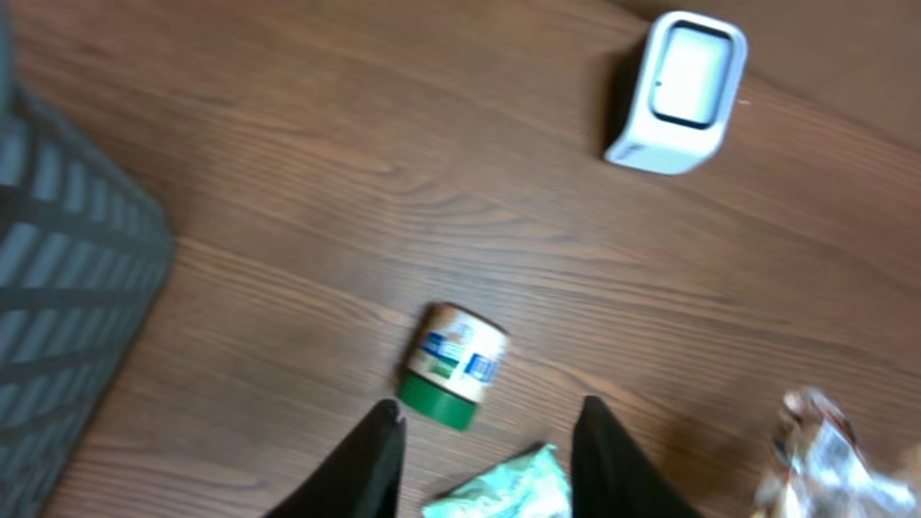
Q1. What's the lateral misalignment of the grey basket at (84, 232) relative to the jaws? Report lengths in millimeters. A rough figure will do.
A1. left 175 millimetres

Q2. How far must the jaws travel forward to reach the level of the grey basket? Report lengths in millimeters. A rough figure will do.
A2. about 126 millimetres

